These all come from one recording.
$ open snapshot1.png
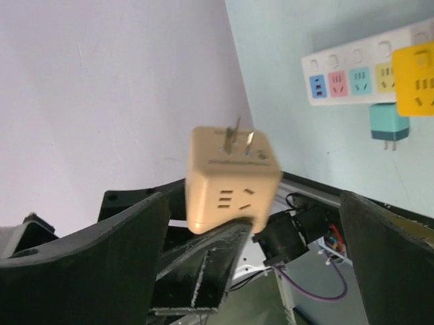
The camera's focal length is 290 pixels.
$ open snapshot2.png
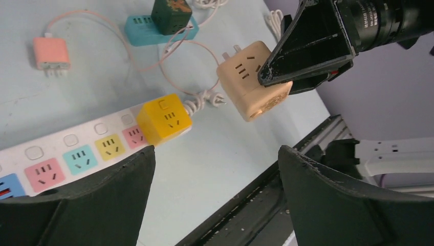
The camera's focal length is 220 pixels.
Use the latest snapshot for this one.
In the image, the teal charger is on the left.
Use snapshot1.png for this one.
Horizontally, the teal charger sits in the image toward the right.
